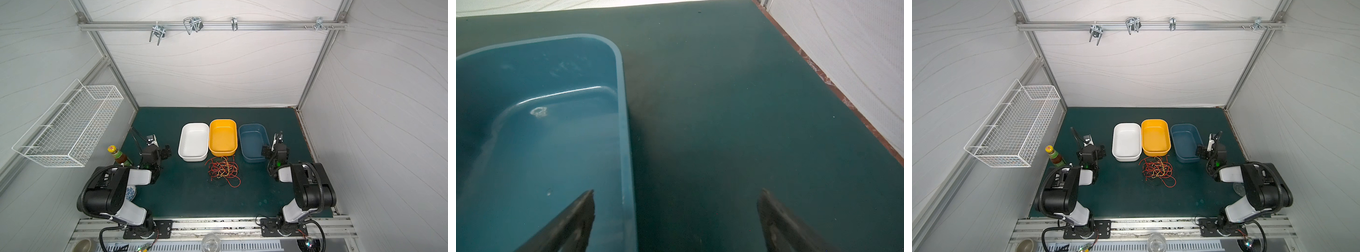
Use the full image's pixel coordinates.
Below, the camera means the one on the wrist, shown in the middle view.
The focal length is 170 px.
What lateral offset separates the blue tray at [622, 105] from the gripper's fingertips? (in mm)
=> For the fingers to line up with the blue tray at [622, 105], the hand should shift 37 millimetres left.
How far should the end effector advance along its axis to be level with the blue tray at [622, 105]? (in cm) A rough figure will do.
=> Ignoring sideways offset, the blue tray at [622, 105] is ahead of the fingertips along the gripper's pointing direction by 4 centimetres.
